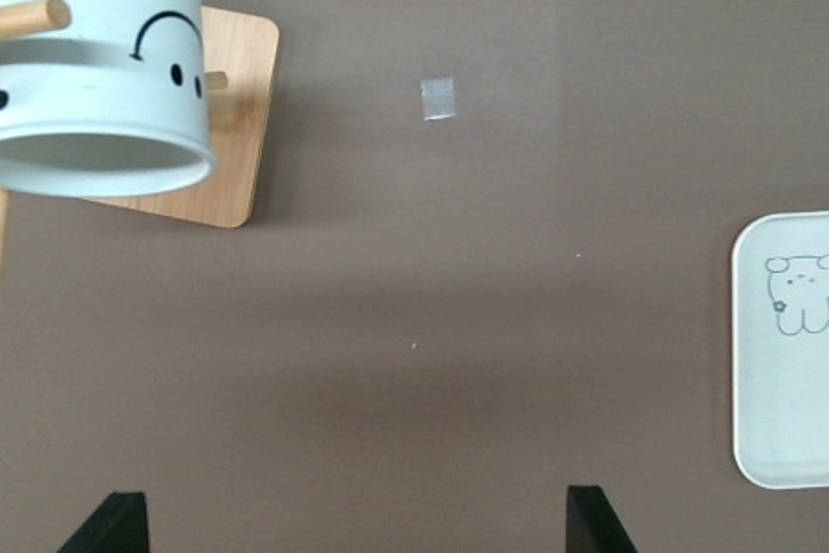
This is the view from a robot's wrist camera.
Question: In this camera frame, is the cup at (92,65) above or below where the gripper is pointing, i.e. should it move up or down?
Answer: The gripper should go up.

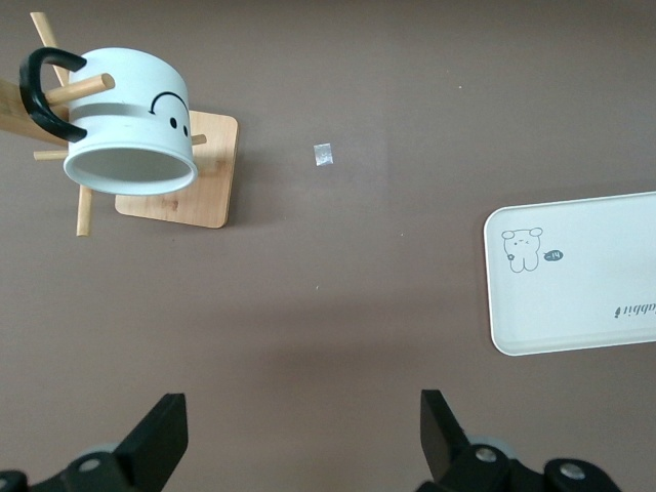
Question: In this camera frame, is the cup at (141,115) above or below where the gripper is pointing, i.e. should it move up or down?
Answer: The gripper should go up.

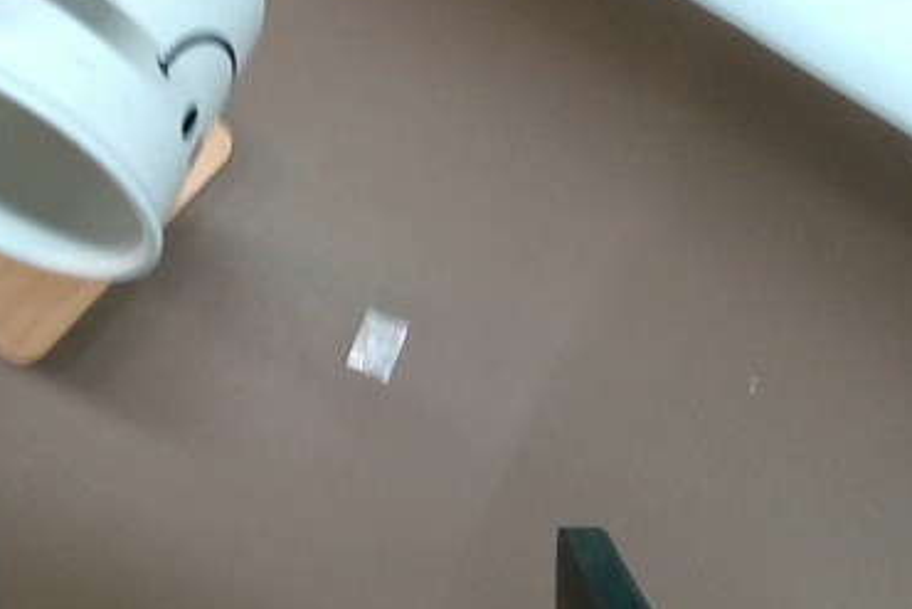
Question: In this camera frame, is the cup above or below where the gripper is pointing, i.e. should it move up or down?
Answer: The gripper should go up.

